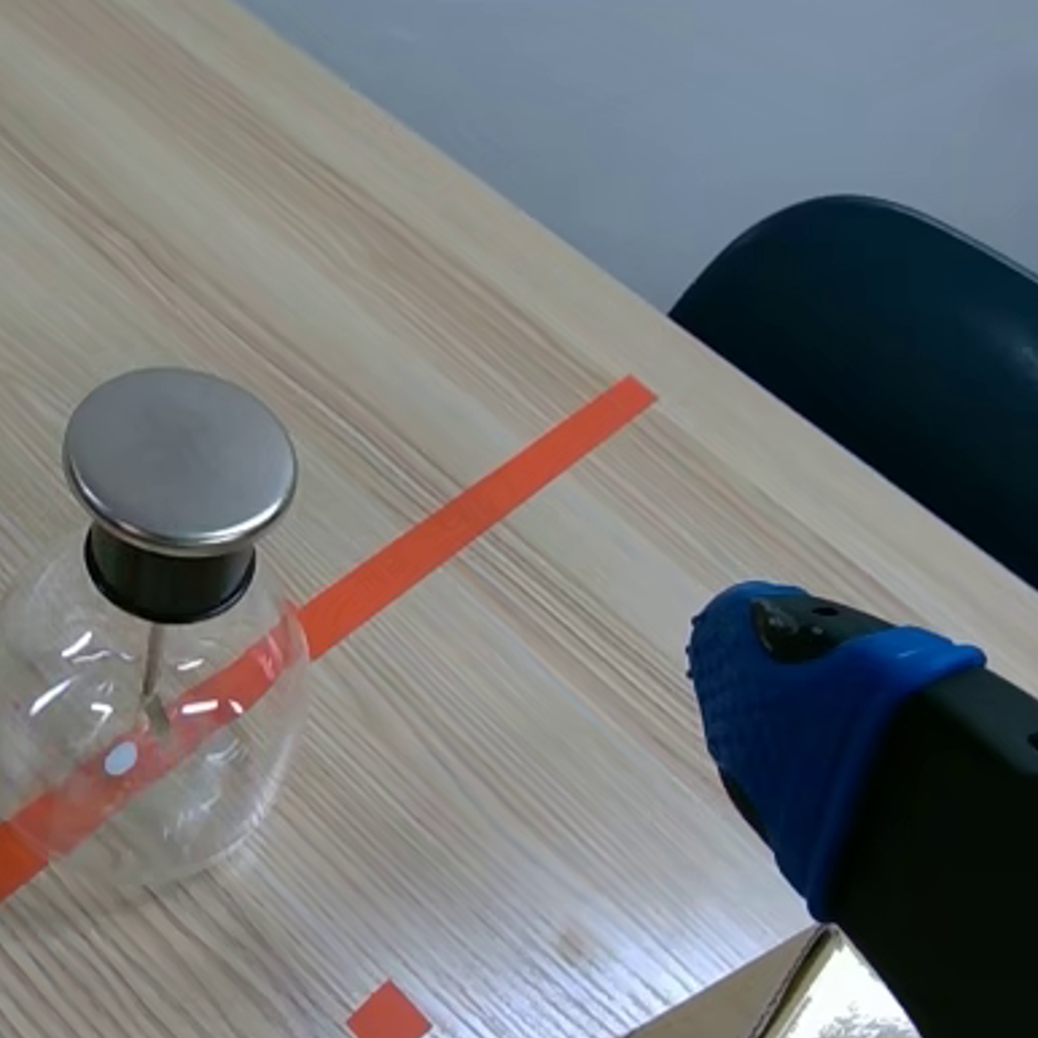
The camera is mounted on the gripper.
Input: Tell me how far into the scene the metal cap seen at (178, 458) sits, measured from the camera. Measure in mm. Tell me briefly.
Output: Close to 222 mm.
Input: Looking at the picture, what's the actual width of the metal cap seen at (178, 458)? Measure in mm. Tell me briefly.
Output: Maybe 48 mm.
